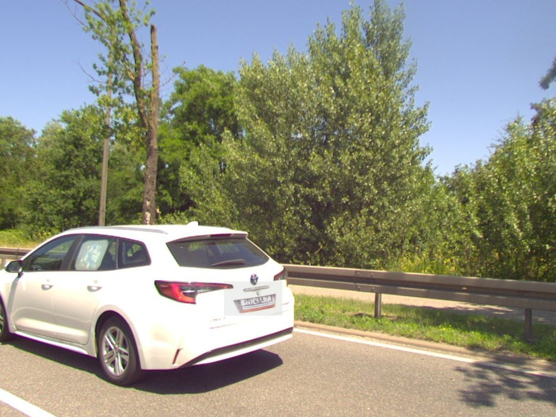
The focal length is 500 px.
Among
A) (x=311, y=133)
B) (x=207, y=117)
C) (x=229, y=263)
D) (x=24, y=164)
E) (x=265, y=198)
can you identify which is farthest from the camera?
(x=24, y=164)

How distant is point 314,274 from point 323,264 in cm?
46

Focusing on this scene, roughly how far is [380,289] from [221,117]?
68.7 feet

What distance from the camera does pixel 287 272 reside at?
4101mm

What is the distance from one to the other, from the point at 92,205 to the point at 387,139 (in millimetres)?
24433

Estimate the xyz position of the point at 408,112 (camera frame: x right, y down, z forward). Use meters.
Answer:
(3.95, -2.82, 15.25)

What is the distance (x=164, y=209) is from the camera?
86.6 feet

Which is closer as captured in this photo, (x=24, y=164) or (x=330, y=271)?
(x=330, y=271)

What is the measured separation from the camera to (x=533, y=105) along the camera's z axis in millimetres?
16427

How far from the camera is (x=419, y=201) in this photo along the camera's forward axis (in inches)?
596

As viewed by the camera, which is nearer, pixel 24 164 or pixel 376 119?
pixel 376 119

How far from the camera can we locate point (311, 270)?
14.2 ft

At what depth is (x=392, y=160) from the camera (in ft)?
46.4

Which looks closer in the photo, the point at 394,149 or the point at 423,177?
the point at 394,149

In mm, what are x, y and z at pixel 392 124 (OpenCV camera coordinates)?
(3179, -2256, 14078)

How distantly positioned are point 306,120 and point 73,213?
81.7 feet

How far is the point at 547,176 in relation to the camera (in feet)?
39.8

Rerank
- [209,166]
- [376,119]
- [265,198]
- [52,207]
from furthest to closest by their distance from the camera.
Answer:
[52,207] > [209,166] > [265,198] > [376,119]

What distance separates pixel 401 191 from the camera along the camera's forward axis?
14829 mm

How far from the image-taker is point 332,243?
14.3 m

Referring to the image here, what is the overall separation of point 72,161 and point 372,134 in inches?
1053

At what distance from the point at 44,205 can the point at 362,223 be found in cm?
2733

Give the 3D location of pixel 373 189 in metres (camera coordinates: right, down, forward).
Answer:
(2.52, -0.49, 13.30)
